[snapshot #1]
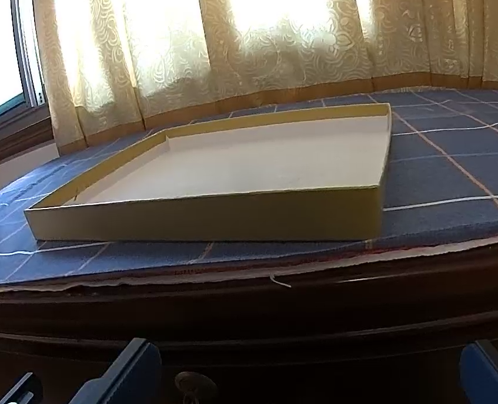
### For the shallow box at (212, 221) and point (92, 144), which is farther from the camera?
Point (92, 144)

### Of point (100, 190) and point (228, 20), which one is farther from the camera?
Point (228, 20)

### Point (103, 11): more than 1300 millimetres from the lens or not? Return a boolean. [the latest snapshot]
False

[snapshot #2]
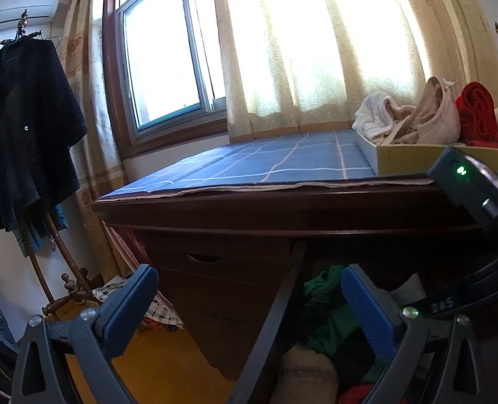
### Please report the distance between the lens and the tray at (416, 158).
Approx. 162 millimetres

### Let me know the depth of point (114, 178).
Approx. 1118 millimetres

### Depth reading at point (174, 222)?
Approx. 291 millimetres

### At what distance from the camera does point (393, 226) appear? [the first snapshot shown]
Approx. 177 millimetres

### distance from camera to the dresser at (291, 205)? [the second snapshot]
Approx. 214 millimetres

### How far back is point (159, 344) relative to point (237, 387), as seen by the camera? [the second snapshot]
Approx. 722 millimetres

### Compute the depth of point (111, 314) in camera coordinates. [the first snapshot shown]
Approx. 206 millimetres

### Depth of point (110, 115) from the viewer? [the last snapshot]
Approx. 1088 millimetres

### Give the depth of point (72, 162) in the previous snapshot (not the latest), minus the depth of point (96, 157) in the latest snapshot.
-359 millimetres

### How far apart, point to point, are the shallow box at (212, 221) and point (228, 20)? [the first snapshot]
Approx. 575 millimetres

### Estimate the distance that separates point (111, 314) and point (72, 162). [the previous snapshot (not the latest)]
Approx. 587 millimetres

